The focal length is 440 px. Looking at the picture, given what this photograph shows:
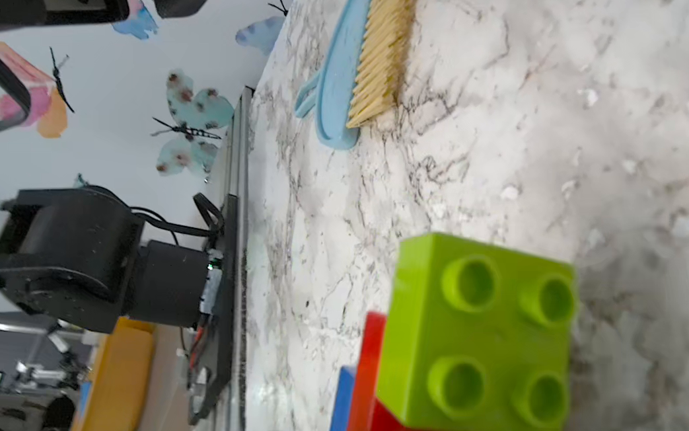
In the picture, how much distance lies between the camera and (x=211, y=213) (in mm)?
469

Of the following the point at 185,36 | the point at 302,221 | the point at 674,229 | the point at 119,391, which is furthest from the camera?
the point at 119,391

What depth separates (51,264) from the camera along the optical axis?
32.2 centimetres

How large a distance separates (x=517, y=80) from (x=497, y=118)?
13 mm

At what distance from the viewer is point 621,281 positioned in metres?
0.092

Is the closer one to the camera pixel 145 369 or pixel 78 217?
pixel 78 217

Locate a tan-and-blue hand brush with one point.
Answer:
[372,33]

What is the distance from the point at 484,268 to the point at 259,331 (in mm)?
256

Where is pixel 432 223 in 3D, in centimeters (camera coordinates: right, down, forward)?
(3.3, 0.2, 16.1)

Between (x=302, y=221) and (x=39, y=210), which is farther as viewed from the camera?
(x=39, y=210)

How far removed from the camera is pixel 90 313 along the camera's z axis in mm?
345

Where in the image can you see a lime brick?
(479, 334)

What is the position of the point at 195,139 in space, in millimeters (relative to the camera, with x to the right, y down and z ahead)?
(-209, -103, 668)

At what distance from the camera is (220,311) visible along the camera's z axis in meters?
0.360

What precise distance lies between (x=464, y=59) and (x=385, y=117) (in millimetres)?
56

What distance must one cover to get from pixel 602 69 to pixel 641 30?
0.039 ft

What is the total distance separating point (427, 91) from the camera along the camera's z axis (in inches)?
7.38

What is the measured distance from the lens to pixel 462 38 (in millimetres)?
174

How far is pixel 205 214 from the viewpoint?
0.464 m
